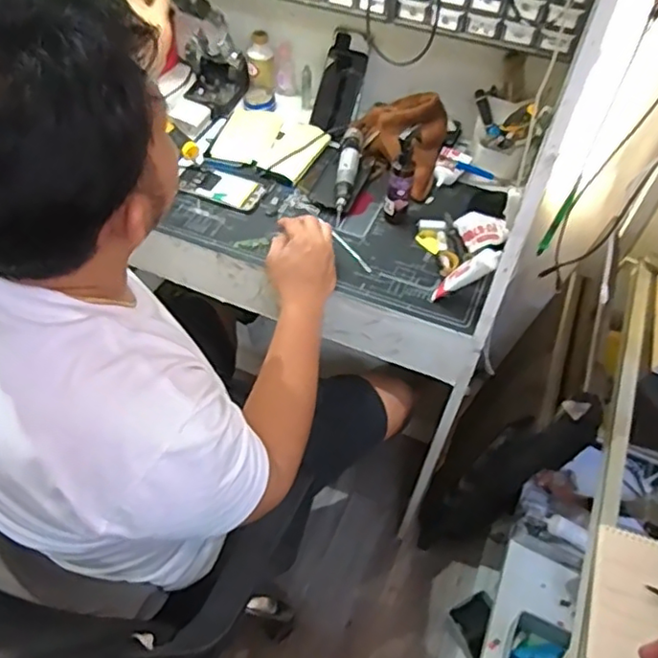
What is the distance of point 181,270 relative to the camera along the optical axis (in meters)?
0.989

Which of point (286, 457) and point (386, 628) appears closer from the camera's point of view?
point (286, 457)

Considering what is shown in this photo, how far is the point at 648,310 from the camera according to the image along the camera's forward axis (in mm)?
1110

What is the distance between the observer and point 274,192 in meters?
1.020

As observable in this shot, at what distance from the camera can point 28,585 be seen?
2.496ft

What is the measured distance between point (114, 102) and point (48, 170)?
0.215 ft

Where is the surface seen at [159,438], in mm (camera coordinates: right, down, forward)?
(-152, 98, 543)

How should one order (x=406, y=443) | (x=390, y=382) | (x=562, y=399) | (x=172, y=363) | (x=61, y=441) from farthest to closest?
(x=406, y=443)
(x=390, y=382)
(x=562, y=399)
(x=172, y=363)
(x=61, y=441)

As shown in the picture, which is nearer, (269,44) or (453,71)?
(453,71)

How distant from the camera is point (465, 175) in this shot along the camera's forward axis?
106.6cm

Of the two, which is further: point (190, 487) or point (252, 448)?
point (252, 448)

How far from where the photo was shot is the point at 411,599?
4.516 ft

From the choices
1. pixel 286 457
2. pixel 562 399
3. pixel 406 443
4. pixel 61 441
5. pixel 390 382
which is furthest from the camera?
pixel 406 443

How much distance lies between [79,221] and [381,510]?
3.850 ft

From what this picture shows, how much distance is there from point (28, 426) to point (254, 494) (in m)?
0.262

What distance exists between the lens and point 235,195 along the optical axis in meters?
1.012

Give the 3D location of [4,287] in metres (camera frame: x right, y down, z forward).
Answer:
(-0.285, -0.036, 0.527)

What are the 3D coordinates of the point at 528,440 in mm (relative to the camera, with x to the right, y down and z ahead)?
(322, 180, 988)

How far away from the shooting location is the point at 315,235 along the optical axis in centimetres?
87.3

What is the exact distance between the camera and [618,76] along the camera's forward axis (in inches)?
36.19

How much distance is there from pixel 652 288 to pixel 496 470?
0.442m

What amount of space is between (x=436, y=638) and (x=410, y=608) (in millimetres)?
80

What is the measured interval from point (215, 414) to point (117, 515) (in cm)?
12.8
